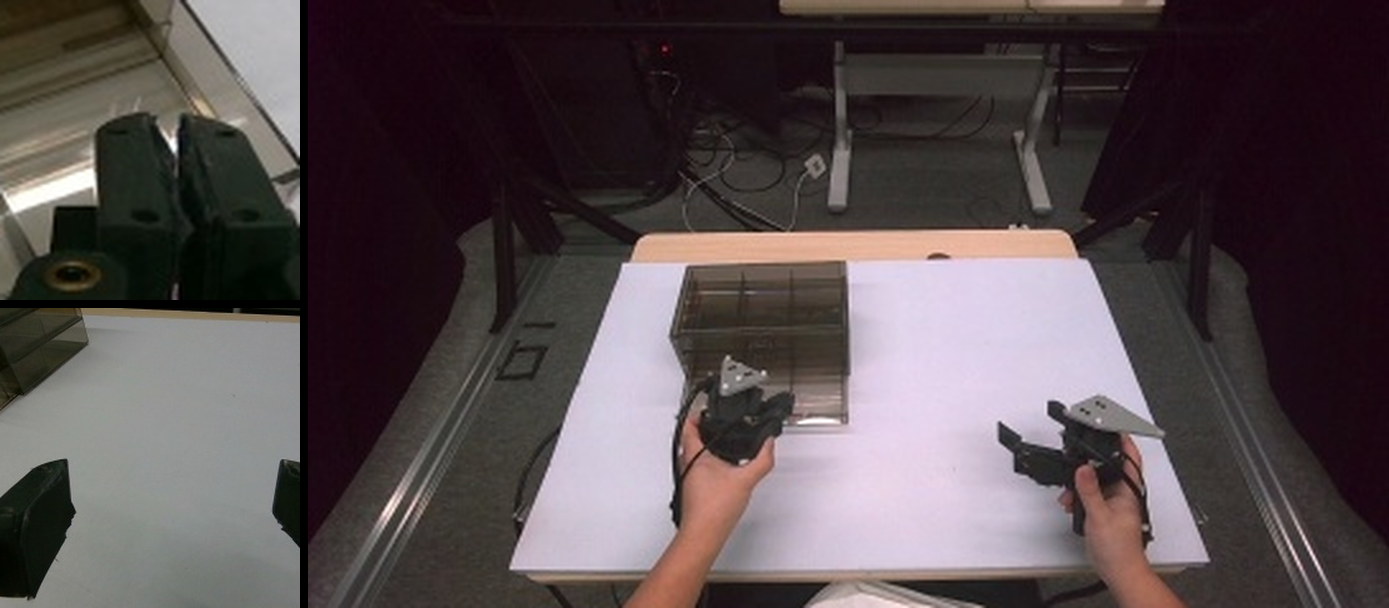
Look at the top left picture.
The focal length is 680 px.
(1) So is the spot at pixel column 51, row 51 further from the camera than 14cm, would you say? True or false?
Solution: True.
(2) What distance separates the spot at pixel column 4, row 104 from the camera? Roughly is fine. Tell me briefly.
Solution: The spot at pixel column 4, row 104 lies at roughly 21cm from the camera.
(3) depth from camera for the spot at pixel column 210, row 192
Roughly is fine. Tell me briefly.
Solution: The camera sees the spot at pixel column 210, row 192 at a depth of 9cm.
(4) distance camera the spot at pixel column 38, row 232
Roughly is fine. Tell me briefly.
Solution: The distance from the camera to the spot at pixel column 38, row 232 is 18cm.
